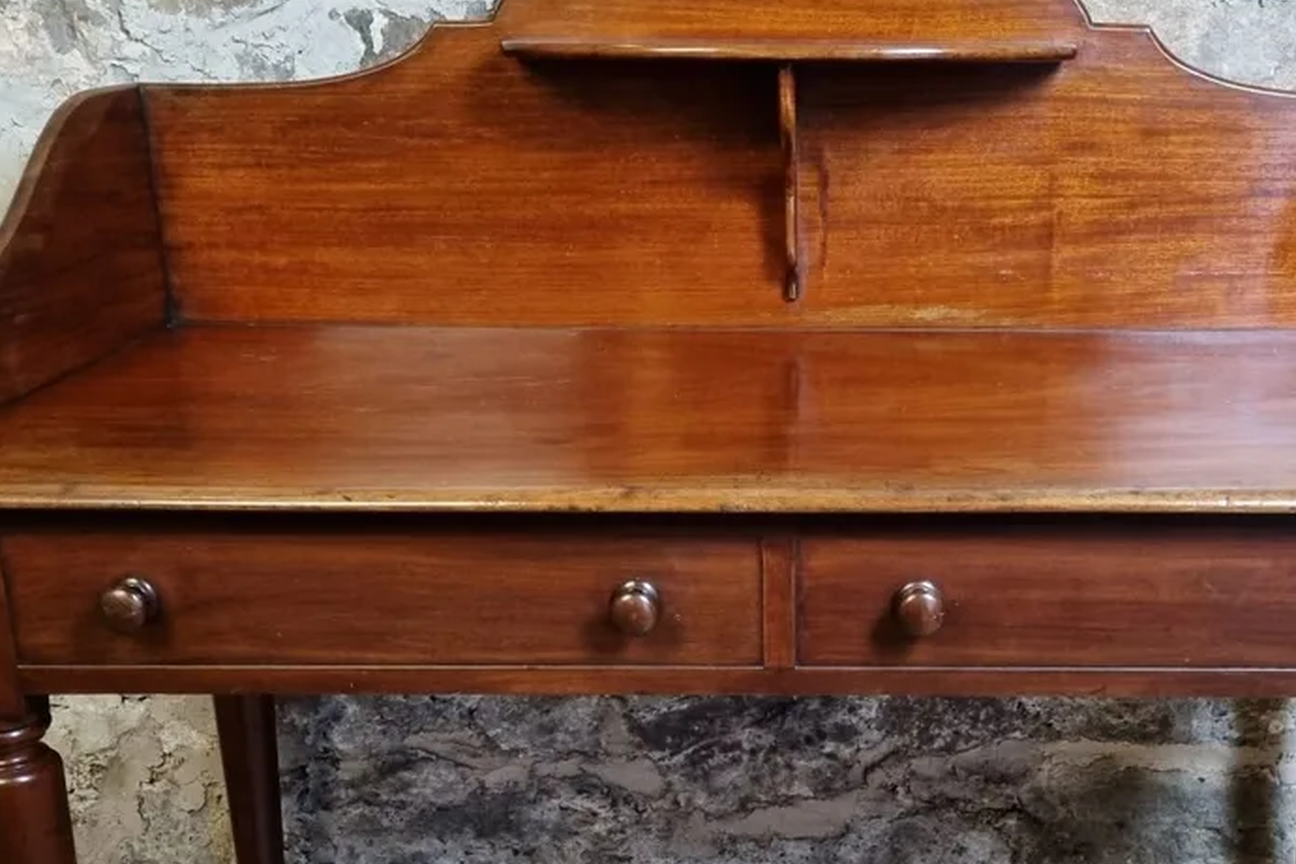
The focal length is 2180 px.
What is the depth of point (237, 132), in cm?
168.6
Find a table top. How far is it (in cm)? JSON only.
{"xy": [768, 420], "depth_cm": 143.2}
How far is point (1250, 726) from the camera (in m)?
1.968
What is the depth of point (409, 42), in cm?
173.3
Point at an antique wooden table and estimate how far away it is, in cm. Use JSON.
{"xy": [768, 433], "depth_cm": 139.9}
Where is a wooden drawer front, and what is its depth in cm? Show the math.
Location: (381, 595)
Edge pixels: (10, 595), (760, 602)
Size in the image = √((760 - 10)² + (602 - 595)²) = 750 px
Physical size ≈ 46.1 cm
Distance = focal length · physical size / size in the image = 2180 · 46.1 / 750 = 134.0 cm
